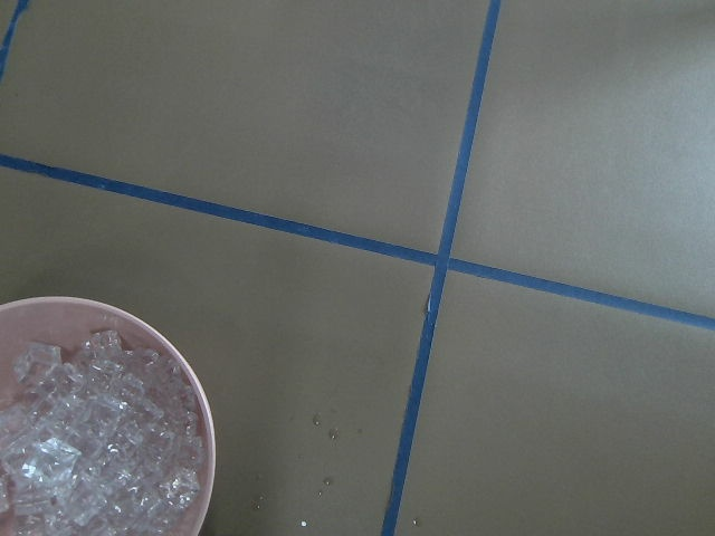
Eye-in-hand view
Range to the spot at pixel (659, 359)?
447 millimeters
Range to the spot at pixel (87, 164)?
429 millimeters
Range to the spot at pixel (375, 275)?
436 millimeters
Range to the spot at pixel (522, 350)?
438 millimeters
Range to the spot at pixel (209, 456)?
324 millimeters
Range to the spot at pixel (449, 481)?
418 millimeters
